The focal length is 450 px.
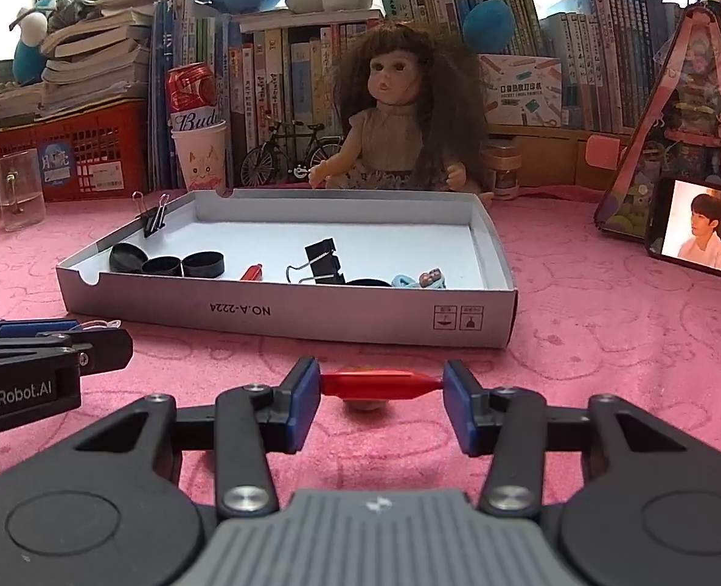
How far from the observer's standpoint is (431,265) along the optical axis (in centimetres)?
35.1

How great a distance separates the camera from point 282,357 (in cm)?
24.1

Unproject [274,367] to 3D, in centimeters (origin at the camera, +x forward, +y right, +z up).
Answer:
(23.3, -4.5, -3.9)

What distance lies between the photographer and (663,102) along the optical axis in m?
0.329

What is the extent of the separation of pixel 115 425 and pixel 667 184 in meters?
0.447

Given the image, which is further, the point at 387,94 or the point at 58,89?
the point at 58,89

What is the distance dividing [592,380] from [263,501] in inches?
7.97

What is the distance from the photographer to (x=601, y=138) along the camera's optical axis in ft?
1.375

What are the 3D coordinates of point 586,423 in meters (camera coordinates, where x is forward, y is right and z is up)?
(0.086, 0.048, -0.029)

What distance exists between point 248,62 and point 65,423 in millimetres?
565

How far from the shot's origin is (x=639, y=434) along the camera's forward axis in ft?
0.241

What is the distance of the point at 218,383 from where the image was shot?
0.219m

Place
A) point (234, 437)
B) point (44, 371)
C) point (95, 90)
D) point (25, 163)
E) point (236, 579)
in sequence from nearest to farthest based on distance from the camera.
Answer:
point (236, 579) < point (234, 437) < point (44, 371) < point (25, 163) < point (95, 90)

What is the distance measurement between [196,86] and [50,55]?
1.112 feet

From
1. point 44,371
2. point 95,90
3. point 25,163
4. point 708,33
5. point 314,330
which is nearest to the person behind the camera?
point 44,371

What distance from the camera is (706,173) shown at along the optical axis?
1.120 ft

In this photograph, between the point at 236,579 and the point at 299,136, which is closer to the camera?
the point at 236,579

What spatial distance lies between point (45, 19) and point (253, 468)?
0.882 meters

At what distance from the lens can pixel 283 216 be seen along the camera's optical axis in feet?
1.515

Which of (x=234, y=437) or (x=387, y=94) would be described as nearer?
(x=234, y=437)

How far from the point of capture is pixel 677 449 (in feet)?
0.207

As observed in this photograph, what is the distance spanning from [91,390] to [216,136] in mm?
436

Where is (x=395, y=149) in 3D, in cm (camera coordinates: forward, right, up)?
(51.4, 4.1, 16.8)
